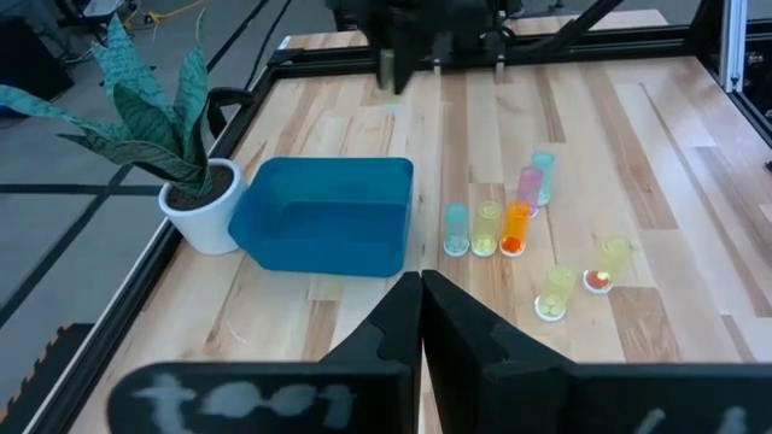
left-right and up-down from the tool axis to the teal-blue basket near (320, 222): left by 3.7 inches; down by 4.3 inches
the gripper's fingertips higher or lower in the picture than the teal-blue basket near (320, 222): lower
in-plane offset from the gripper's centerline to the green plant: left by 8.6 inches; up by 0.1 inches
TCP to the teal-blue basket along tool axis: 13.9 inches
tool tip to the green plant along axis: 9.7 inches
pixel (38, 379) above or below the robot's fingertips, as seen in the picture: below
